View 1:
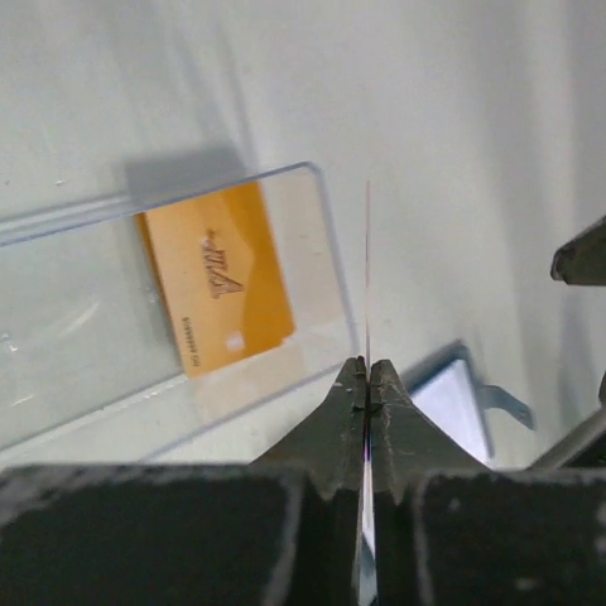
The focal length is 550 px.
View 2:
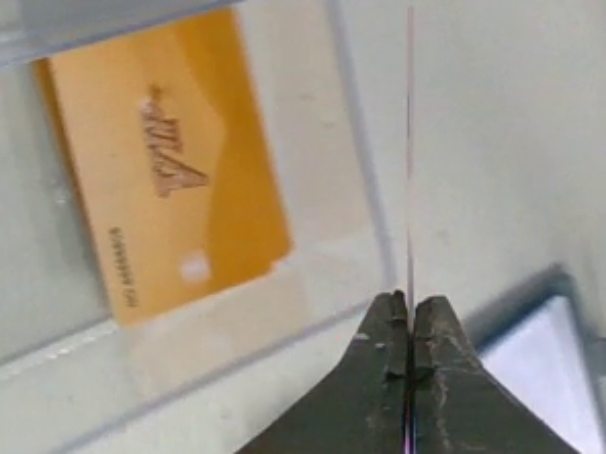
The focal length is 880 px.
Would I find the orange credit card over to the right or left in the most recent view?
Left
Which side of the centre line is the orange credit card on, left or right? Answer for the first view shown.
Left
